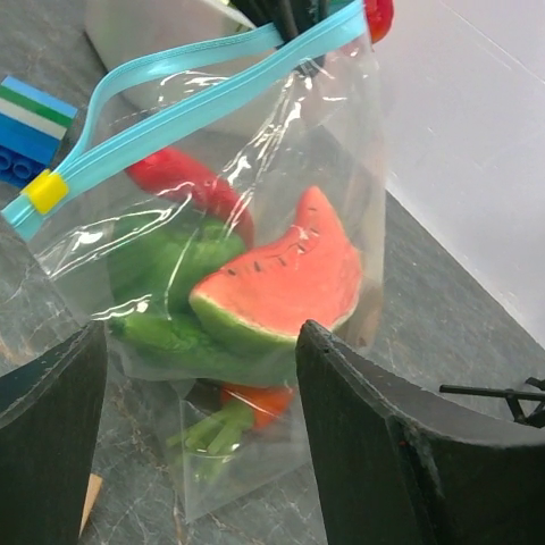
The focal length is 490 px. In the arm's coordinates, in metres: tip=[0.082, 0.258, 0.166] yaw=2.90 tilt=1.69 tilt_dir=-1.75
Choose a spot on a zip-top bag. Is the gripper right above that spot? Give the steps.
Zip-top bag: pixel (200, 227)
Spot straight below the gripper: (58, 511)
Error right in the image ≈ 0.010 m
Error up in the image ≈ 0.083 m
Image right, in the arm's axes = (cos(yaw), sin(yaw)) = (cos(2.90), sin(2.90)) = (-0.971, 0.239)
Image up, in the arm's axes = (-sin(yaw), cos(yaw)) = (-0.239, -0.971)
Move = error right · image right + error up · image up = 0.010 · (-0.971, 0.239) + 0.083 · (-0.239, -0.971) = (-0.030, -0.078) m
Target = tip + move = (0.082, 0.258) + (-0.030, -0.078) = (0.052, 0.180) m
Distance to move = √((-0.030)² + (-0.078)²) = 0.084 m
Lined up (within 0.02 m)? 0.084 ≥ 0.02, so no
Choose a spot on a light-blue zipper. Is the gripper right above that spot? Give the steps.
Light-blue zipper: pixel (86, 167)
Spot straight below the gripper: (58, 511)
Error right in the image ≈ -0.046 m (as if seen from straight overhead; perspective puts the point's pixel right of the landing spot)
Error up in the image ≈ 0.062 m
Image right, in the arm's axes = (cos(yaw), sin(yaw)) = (cos(2.90), sin(2.90)) = (-0.971, 0.239)
Image up, in the arm's axes = (-sin(yaw), cos(yaw)) = (-0.239, -0.971)
Move = error right · image right + error up · image up = -0.046 · (-0.971, 0.239) + 0.062 · (-0.239, -0.971) = (0.030, -0.071) m
Target = tip + move = (0.082, 0.258) + (0.030, -0.071) = (0.112, 0.187) m
Distance to move = √(0.030² + (-0.071)²) = 0.077 m
Lined up (within 0.02 m)? 0.077 ≥ 0.02, so no
